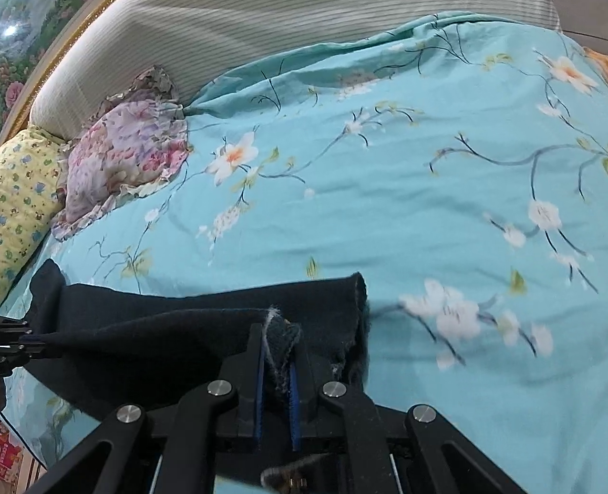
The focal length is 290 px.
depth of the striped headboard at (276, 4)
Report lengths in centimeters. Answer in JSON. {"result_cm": 40.5}
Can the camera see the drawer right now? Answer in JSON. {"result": false}
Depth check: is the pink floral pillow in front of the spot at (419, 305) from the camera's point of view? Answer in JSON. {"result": false}
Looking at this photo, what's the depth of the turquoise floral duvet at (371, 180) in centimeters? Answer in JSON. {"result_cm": 26.0}
